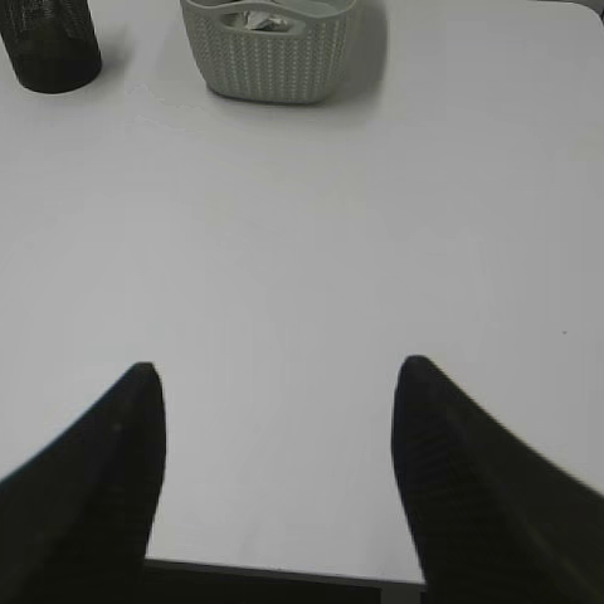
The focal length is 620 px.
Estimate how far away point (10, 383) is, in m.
0.36
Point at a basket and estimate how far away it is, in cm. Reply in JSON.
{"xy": [292, 66], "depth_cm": 49.6}
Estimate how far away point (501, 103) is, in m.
0.53
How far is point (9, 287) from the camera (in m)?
0.41
